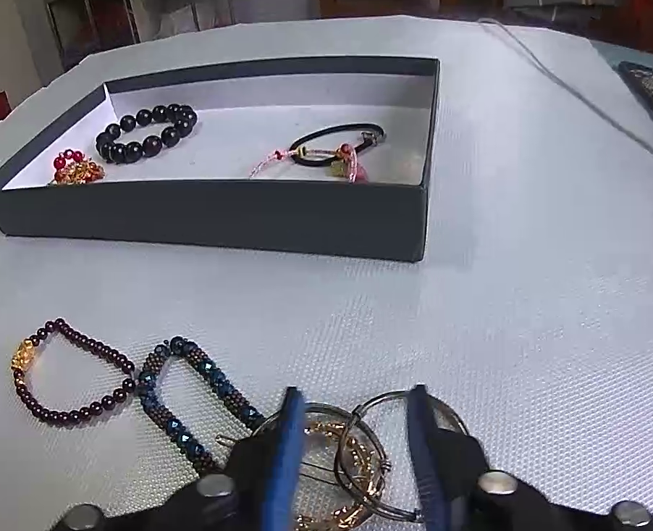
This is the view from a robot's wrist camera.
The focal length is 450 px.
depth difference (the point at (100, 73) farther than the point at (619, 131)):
26.4 centimetres
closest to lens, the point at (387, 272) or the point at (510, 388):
the point at (510, 388)
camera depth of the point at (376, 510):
12.1 centimetres
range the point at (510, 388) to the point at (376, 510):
6.5 centimetres
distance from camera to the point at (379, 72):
29.9 centimetres
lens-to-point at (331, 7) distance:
114.4 centimetres
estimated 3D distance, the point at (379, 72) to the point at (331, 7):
104.4 centimetres
